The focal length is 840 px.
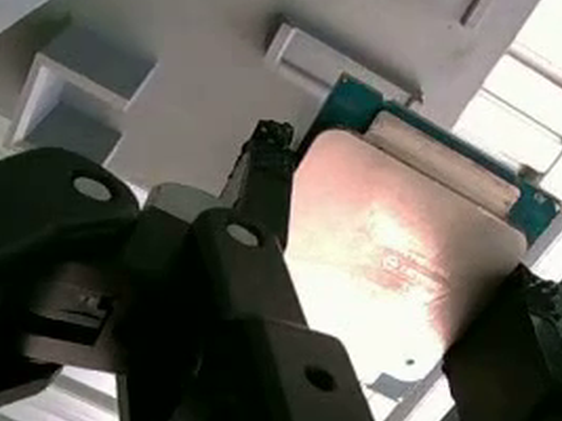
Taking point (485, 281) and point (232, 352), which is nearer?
point (232, 352)

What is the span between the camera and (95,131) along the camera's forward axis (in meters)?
0.33

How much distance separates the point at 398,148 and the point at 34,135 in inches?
7.79

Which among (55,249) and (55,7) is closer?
(55,249)

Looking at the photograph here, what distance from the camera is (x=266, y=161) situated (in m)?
0.14

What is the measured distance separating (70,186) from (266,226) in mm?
26

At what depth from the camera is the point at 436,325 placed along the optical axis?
0.15 m

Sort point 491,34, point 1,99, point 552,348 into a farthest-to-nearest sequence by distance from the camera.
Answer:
point 1,99 → point 491,34 → point 552,348

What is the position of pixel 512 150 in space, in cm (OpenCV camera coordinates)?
(9.1, -2.3, 32.8)

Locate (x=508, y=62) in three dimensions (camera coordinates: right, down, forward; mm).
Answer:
(84, -55, 312)

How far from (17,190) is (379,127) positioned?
0.06 metres

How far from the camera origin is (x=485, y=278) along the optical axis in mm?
145

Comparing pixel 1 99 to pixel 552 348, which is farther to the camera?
pixel 1 99

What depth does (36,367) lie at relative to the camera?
105 millimetres

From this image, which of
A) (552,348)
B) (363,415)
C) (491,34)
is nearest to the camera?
(363,415)

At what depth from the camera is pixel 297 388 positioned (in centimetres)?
8.1

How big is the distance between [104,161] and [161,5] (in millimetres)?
60

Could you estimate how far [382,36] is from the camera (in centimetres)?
30.6

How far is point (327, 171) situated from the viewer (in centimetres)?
13.7

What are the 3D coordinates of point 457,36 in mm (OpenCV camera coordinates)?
(63, -61, 303)

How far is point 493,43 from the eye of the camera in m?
0.30

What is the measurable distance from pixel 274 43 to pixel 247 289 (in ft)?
0.70
